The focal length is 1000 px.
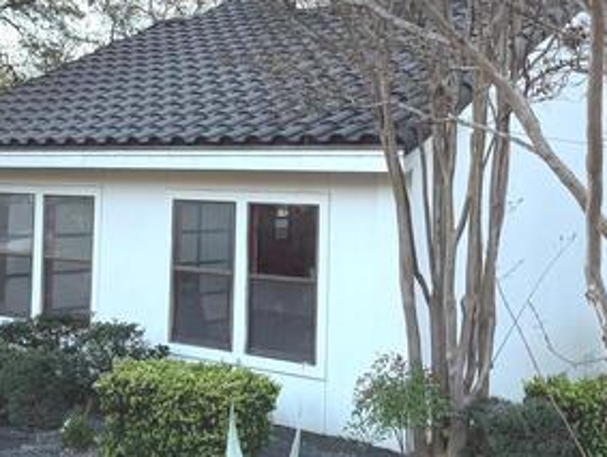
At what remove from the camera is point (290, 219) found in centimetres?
936

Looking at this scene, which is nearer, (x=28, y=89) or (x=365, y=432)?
(x=365, y=432)

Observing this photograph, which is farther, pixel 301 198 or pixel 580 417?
pixel 301 198

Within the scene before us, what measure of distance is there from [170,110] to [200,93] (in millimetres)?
547

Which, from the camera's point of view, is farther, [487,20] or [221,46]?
[221,46]

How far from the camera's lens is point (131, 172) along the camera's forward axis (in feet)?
34.5

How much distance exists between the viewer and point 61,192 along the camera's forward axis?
11.2 metres

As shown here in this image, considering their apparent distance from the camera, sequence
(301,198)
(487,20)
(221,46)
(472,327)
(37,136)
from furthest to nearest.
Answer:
(221,46) → (37,136) → (301,198) → (472,327) → (487,20)

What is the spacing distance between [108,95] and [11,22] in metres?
5.13

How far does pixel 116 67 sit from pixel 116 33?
155 inches

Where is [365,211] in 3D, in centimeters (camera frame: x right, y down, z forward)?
(54, -15, 872)

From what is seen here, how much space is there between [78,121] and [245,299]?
3.12 m

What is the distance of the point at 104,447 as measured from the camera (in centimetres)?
774

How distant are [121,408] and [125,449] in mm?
301

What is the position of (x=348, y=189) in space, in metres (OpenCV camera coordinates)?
(0.40, -0.35, 8.83)

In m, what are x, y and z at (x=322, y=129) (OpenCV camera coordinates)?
(0.17, -0.85, 8.55)

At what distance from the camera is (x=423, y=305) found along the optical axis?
28.0 feet

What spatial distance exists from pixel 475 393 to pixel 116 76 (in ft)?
24.2

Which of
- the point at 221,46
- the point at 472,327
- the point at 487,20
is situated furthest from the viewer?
the point at 221,46

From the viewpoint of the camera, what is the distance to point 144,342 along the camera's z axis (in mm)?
9968

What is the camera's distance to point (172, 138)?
9.54 meters

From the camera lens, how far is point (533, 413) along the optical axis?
7.04m

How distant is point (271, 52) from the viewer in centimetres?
912
